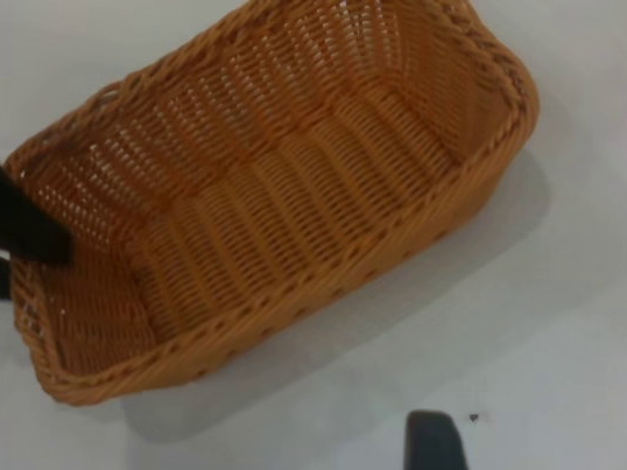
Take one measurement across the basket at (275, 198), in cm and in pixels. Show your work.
True span: about 28.1 cm
Edges: (13, 315), (490, 33)
Apparent span = sqrt((490 - 13)^2 + (315 - 33)^2) = 554 px
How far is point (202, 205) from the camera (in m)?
0.468
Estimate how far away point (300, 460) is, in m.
0.387
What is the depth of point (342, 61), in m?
0.451
